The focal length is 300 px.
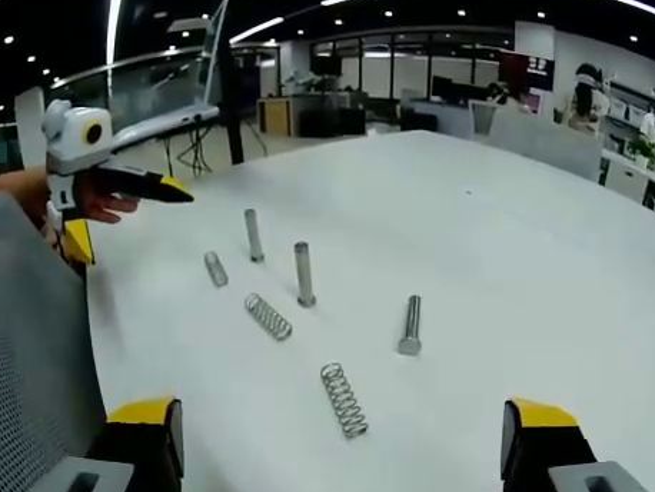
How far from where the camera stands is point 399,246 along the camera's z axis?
347 mm

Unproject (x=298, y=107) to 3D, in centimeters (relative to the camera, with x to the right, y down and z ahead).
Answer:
(-50.6, -239.3, 485.2)

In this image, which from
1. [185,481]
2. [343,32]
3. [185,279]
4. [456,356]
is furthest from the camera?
[343,32]

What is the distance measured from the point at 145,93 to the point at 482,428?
219.33 inches

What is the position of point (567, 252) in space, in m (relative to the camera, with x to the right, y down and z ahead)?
(0.337, 0.000, 0.331)

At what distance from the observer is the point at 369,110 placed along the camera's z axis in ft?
16.28

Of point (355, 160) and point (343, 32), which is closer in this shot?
point (355, 160)

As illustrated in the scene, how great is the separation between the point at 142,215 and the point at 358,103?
16.748 ft

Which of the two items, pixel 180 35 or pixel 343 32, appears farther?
pixel 343 32

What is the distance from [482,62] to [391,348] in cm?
488.6

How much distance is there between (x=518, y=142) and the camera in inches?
37.99

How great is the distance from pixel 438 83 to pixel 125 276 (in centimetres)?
471.2

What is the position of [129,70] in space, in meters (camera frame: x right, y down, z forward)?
(-3.308, -3.053, 3.668)

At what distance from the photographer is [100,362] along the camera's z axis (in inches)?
7.79

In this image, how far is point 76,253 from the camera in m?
0.19

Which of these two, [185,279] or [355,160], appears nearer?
[185,279]

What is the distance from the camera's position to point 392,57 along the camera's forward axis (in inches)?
178.92

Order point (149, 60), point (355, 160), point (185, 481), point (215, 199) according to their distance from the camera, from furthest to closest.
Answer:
point (149, 60) → point (355, 160) → point (215, 199) → point (185, 481)

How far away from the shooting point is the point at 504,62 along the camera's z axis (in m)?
2.89

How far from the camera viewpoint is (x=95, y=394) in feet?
0.62

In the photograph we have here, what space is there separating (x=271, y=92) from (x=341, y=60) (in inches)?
58.61

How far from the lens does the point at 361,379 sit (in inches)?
7.53

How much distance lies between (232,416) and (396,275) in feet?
0.66
